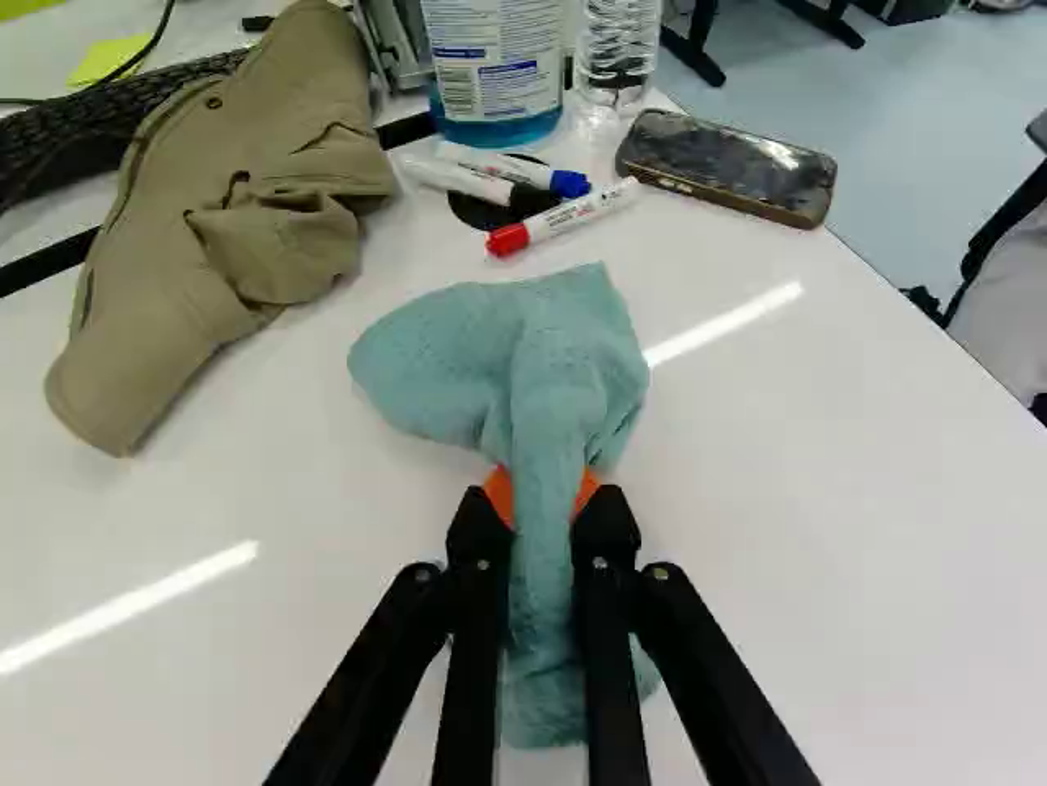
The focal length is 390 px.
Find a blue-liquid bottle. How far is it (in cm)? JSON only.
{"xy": [494, 64], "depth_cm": 27.3}
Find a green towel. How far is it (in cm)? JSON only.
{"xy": [565, 369], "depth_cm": 14.5}
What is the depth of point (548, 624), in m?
0.113
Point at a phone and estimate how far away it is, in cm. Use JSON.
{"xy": [727, 167], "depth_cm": 29.7}
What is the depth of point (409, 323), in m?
0.181
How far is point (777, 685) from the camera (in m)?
0.170
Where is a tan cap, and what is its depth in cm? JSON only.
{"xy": [269, 197], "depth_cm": 23.2}
